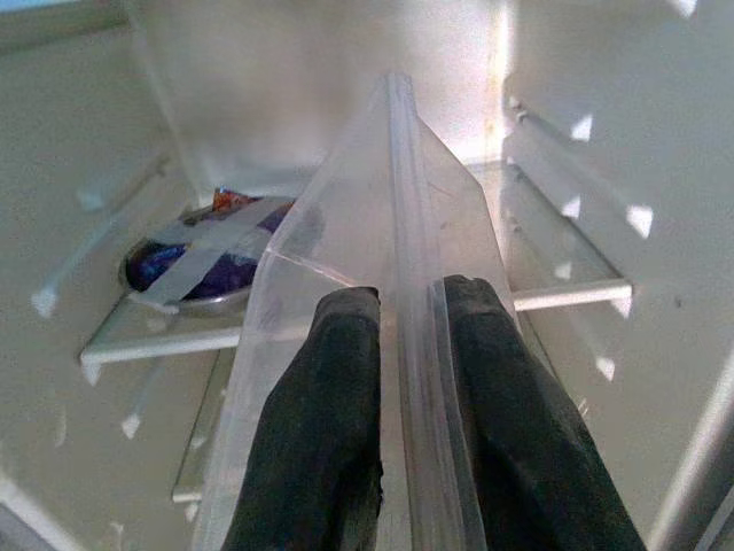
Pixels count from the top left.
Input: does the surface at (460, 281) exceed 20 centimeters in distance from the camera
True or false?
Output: false
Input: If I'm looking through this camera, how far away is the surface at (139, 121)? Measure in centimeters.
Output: 41.1 centimeters
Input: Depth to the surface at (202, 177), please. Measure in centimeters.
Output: 48.8 centimeters
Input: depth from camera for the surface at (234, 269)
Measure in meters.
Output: 0.315 meters
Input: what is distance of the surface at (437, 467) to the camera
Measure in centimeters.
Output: 6.8 centimeters
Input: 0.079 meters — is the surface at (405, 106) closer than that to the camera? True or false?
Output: false
